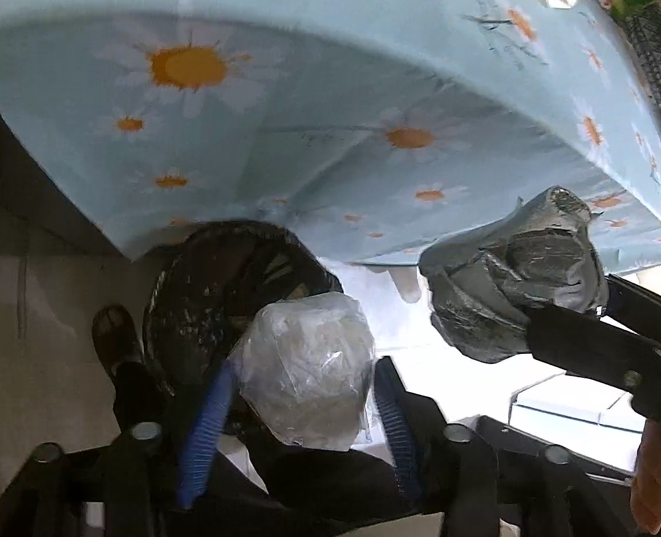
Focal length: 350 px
Give me the range from the camera to the spot at pixel column 308, row 319. In centimetres, please. 10.9 cm
Please tell me whether the spot at pixel column 557, row 382 or the spot at pixel column 553, row 200 is farther from the camera. the spot at pixel column 557, row 382
Give the range difference of the spot at pixel column 461, row 305 relative to the spot at pixel column 216, row 375. In centimetres, please. 2.9 cm
Where along the depth axis is the spot at pixel column 481, row 289, counting from the camera? In centimetres, please. 12.3 cm
What distance separates the spot at pixel column 432, row 238 from the camera? In centimetres, please. 40.0 cm
Straight-line distance, the spot at pixel column 557, row 382 to the spot at pixel column 461, row 305? In centimetres, please. 177.5 cm
